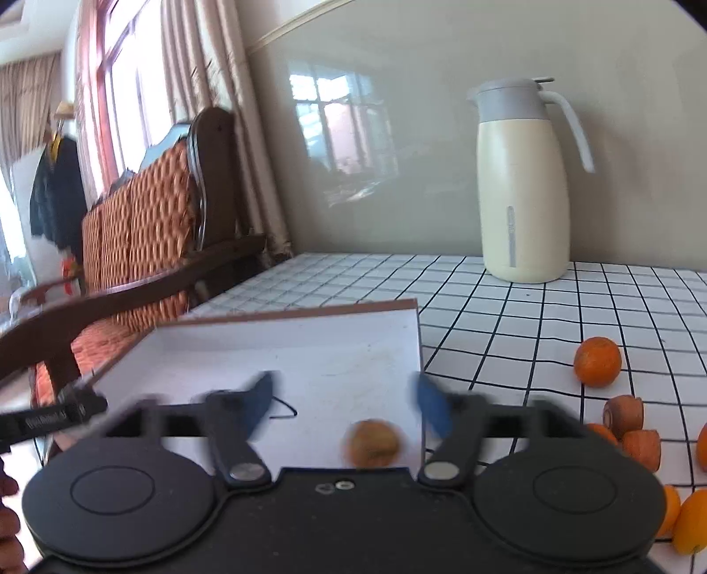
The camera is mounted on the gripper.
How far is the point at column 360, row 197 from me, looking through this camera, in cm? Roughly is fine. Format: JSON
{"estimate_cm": 65}
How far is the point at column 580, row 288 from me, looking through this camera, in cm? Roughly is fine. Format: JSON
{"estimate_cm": 35}
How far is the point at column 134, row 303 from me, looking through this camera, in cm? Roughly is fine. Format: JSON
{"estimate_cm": 50}
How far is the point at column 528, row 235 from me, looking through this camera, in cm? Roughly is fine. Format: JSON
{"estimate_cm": 36}
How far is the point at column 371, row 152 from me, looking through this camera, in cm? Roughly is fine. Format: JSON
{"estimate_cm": 59}
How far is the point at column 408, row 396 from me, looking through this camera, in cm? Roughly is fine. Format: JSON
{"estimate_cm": 25}
